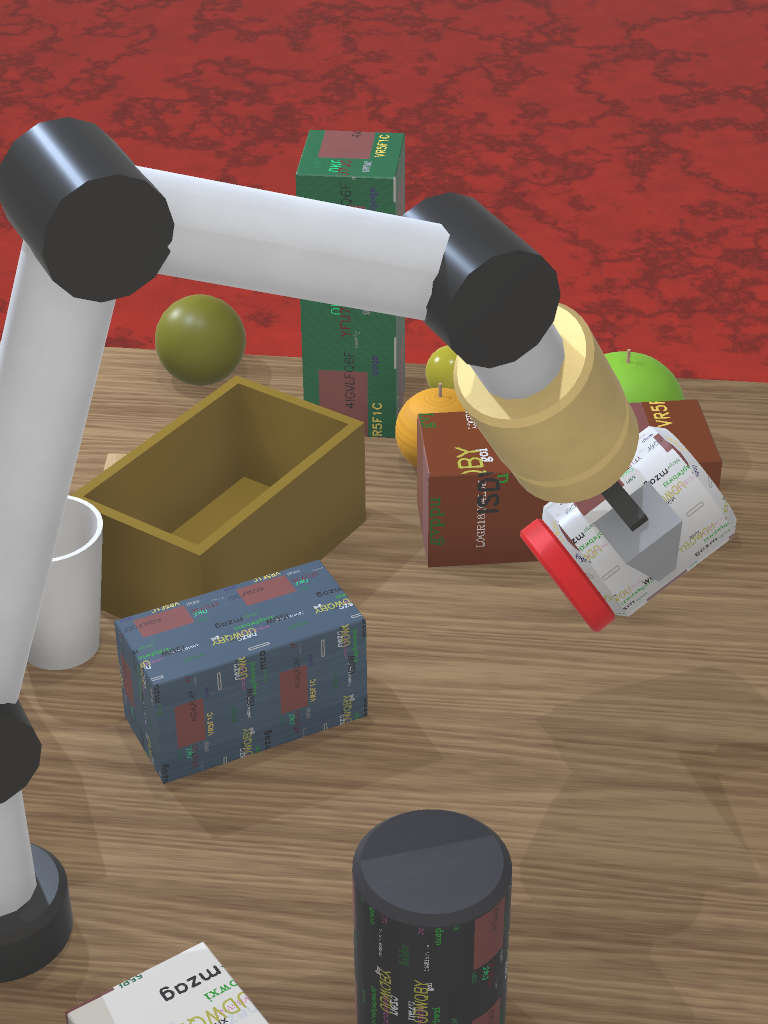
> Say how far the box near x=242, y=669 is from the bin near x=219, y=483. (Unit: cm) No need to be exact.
26
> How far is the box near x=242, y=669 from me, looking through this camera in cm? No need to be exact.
107
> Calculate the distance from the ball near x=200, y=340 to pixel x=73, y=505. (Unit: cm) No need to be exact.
26
